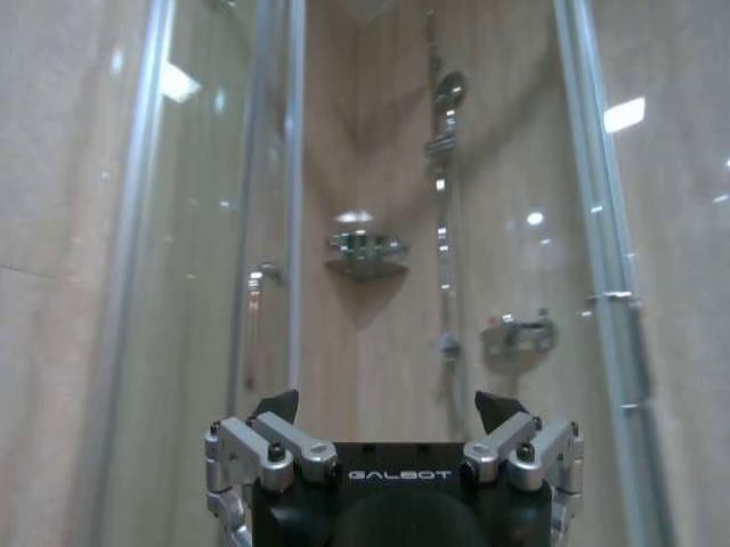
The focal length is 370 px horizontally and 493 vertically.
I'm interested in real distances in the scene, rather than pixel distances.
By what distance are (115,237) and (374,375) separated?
2.612 feet

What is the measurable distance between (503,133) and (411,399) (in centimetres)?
70.1

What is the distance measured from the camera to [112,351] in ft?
2.333

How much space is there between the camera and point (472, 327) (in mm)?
1116

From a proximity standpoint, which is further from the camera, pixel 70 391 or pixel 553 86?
pixel 553 86

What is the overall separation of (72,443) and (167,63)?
2.115 feet

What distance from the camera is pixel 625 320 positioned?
23.58 inches

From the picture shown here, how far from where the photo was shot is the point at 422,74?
1.398 meters

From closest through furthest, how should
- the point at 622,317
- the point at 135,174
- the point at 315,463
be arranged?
the point at 315,463
the point at 622,317
the point at 135,174

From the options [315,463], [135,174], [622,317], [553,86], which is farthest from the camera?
[553,86]

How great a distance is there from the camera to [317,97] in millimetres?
1359

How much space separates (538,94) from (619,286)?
696 millimetres

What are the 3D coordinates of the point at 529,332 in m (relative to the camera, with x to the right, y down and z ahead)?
(0.439, 0.110, 1.004)

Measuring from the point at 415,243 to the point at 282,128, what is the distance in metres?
0.747

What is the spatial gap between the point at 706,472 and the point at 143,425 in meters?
1.133

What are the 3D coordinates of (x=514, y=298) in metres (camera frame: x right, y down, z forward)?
(0.425, 0.043, 1.070)

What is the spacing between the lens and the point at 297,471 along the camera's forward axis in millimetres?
134

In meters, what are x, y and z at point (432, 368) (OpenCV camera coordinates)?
(0.201, 0.211, 1.152)

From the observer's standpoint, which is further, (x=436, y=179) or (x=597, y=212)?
(x=436, y=179)

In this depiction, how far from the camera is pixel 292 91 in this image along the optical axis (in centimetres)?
61.6

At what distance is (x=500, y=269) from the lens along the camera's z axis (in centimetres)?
110.9

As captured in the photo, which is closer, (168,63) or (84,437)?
(84,437)

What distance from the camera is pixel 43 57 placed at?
71.2cm
